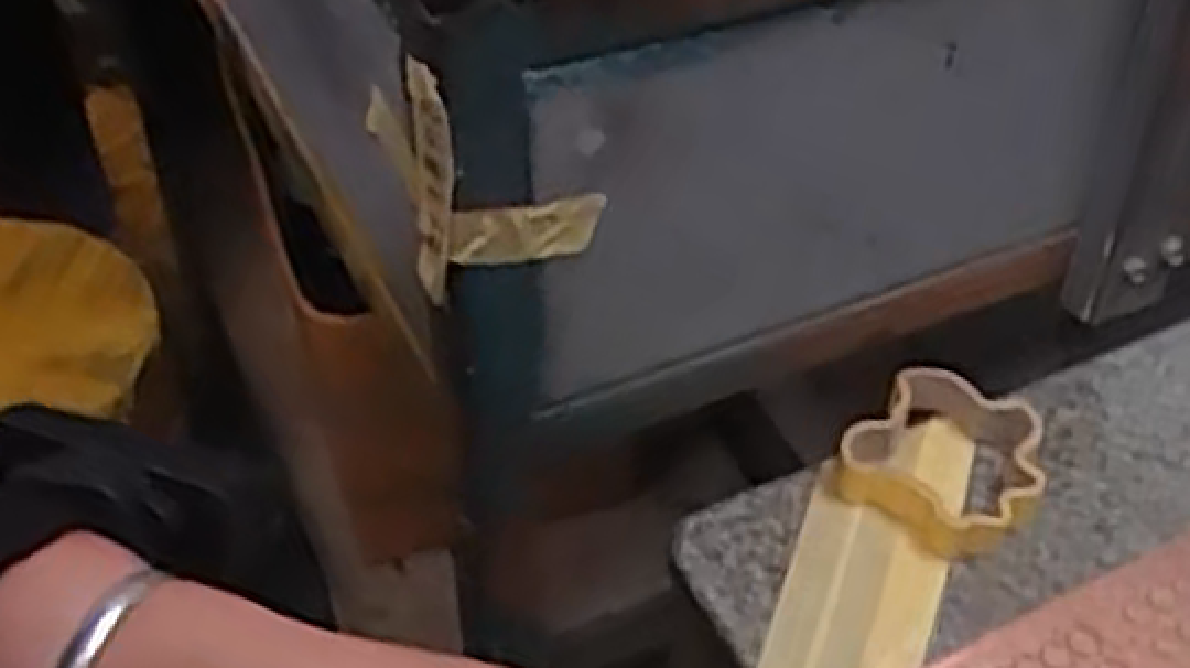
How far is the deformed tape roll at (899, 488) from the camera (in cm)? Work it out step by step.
Edge pixels: (847, 428), (1017, 526)
Real size ≈ 7.6 cm
Size in pixels = √((1017 - 847)² + (526 - 428)²) = 196 px
Focal length ≈ 1550 px
Distance = focal length · real size / size in pixels = 1550 · 7.6 / 196 = 60.1 cm
